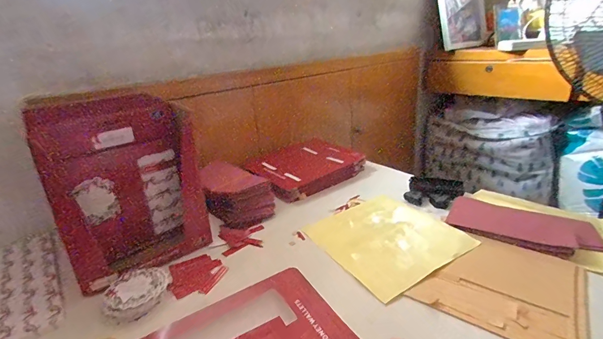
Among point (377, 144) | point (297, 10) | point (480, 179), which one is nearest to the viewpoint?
point (297, 10)

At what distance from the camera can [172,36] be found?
0.723 metres

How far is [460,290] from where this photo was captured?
44.4 centimetres

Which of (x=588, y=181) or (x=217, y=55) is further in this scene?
(x=588, y=181)

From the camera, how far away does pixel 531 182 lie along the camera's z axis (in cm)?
125.2

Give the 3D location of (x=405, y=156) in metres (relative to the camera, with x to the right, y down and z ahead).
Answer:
(0.483, -0.062, 1.521)

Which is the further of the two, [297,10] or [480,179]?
[480,179]

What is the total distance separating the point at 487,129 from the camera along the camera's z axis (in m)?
1.347

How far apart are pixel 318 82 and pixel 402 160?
0.702 metres

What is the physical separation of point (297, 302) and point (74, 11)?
66.2 cm

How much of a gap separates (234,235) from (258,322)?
237 mm

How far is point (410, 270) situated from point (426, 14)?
116.6 centimetres

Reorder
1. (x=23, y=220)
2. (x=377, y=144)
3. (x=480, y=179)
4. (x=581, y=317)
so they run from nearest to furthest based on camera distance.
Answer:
(x=581, y=317) < (x=23, y=220) < (x=480, y=179) < (x=377, y=144)

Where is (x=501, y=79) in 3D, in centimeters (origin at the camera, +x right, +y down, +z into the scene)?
(73.8, -33.1, 120.1)

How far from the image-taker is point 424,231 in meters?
0.576

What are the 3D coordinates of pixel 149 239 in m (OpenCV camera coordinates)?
(-0.247, 0.114, 0.530)

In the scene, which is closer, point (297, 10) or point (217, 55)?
point (217, 55)

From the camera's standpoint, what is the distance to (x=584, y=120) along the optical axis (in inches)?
45.72

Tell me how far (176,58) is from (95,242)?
0.451 metres

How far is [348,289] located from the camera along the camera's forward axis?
0.468 metres

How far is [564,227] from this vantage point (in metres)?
0.568

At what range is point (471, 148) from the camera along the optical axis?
136.5cm

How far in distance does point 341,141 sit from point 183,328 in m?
0.788
